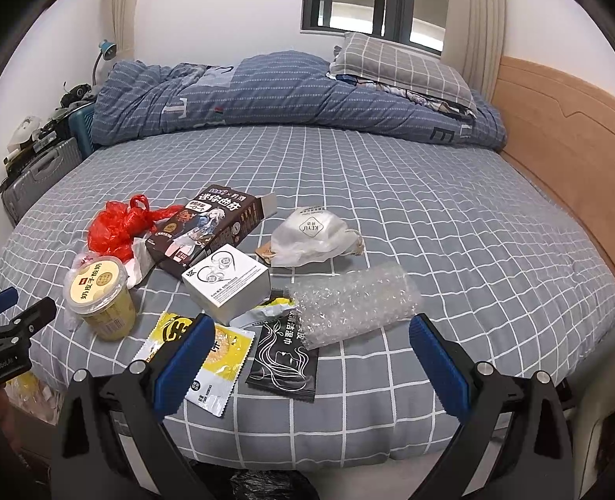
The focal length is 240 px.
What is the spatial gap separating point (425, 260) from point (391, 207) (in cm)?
13.7

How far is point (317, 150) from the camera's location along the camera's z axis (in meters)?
0.656

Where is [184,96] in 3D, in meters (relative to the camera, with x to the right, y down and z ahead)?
(-0.494, -0.610, 0.727)

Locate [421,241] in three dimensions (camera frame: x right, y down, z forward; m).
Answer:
(0.183, -0.013, 0.357)

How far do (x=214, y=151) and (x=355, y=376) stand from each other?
0.673 meters

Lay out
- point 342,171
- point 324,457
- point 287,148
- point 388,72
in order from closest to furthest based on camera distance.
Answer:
point 324,457 → point 342,171 → point 287,148 → point 388,72

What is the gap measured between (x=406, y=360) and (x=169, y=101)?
43.92 inches

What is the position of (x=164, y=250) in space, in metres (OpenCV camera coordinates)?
(-0.172, 0.000, 0.255)

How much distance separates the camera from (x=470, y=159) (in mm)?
761

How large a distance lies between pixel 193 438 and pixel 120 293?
16.2cm

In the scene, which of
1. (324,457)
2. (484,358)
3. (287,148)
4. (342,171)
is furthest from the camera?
(287,148)

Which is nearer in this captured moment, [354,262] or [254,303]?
[254,303]

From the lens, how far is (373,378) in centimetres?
20.0

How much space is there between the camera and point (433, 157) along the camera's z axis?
2.357ft

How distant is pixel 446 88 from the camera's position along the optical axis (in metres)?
0.721

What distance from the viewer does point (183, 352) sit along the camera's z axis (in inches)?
3.13

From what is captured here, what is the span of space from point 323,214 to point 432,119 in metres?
0.820

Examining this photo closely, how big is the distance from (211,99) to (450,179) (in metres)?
0.864

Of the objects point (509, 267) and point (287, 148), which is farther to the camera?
point (287, 148)

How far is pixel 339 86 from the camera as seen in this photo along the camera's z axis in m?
0.746

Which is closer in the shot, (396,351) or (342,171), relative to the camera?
(396,351)

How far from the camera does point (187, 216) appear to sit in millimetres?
300

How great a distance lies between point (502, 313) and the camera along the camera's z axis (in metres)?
0.244
